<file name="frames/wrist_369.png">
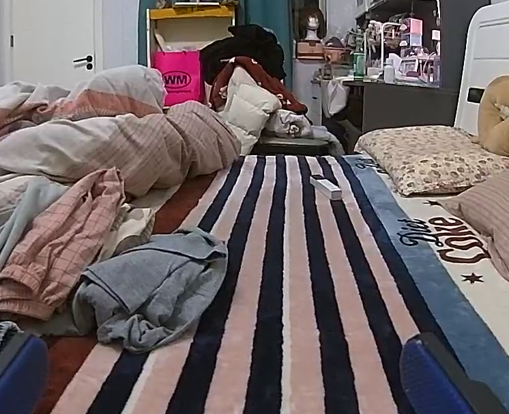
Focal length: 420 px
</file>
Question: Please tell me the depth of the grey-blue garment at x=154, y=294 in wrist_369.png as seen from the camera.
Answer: Around 463 millimeters.

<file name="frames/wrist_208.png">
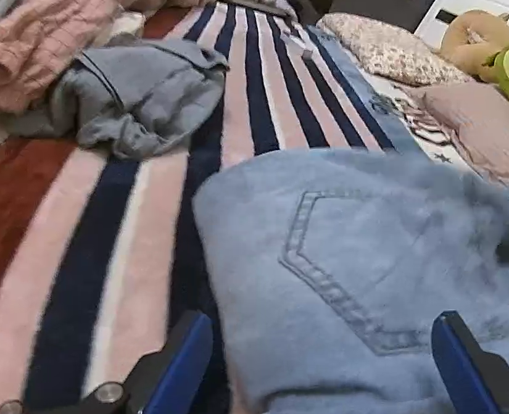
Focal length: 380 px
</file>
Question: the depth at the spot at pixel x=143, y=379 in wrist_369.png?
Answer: Looks like 375 millimeters.

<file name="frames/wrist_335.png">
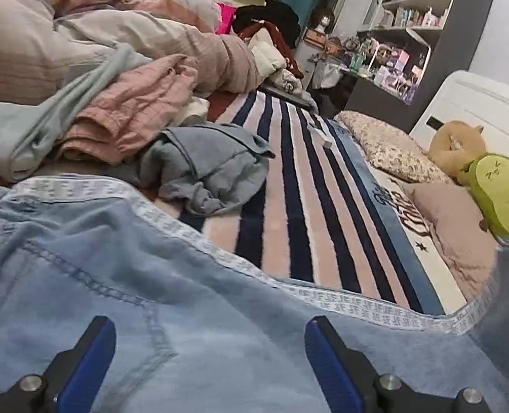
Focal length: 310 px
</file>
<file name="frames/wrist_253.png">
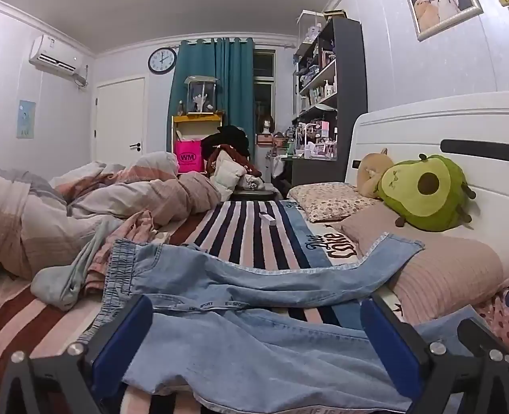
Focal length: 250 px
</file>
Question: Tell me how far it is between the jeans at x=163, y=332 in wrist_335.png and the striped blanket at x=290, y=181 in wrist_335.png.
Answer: 447 millimeters or so.

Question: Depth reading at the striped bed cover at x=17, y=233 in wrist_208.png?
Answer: I'd say 217 millimeters.

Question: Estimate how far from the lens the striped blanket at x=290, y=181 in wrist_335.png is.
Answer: It's 588 millimeters away.

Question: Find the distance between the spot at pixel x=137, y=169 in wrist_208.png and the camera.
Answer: 313 millimeters or so.

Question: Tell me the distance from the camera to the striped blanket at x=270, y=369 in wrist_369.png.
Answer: The striped blanket at x=270, y=369 in wrist_369.png sits about 403 millimeters away.

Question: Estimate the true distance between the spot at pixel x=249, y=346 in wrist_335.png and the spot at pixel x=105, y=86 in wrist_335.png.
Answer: My estimate is 348 millimeters.

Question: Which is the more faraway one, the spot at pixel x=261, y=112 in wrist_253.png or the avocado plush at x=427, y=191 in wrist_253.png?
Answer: The spot at pixel x=261, y=112 in wrist_253.png is more distant.

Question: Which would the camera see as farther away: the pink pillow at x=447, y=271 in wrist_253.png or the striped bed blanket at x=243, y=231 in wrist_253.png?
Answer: It would be the striped bed blanket.

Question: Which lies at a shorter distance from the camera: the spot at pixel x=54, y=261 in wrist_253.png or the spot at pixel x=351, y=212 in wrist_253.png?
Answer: Pretty sure it's the spot at pixel x=54, y=261 in wrist_253.png.

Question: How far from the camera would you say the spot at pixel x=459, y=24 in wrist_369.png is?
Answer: About 1465 millimeters from the camera.

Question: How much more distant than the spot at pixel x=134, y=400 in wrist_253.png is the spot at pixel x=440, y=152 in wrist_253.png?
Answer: 560 millimeters.

